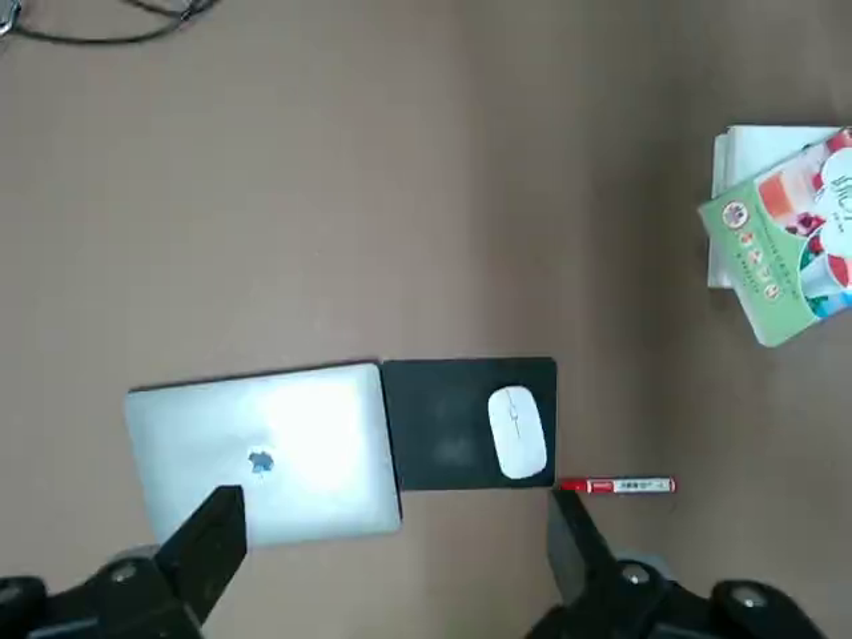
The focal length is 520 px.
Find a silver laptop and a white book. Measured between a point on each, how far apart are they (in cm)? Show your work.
Silver laptop: at (300, 438), depth: about 61.6 cm
White book: at (747, 149), depth: about 55.0 cm
Gap in the image plane: about 59.2 cm
Depth gap = 61.6 - 55.0 = 6.6 cm
Distance = sqrt(gap in the image plane^2 + depth gap^2) = sqrt(59.2^2 + 6.6^2) = 59.6 cm
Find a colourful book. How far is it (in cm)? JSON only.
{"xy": [779, 226], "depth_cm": 55.2}
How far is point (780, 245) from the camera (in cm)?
55.3
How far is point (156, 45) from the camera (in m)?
0.559
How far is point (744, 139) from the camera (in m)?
0.548
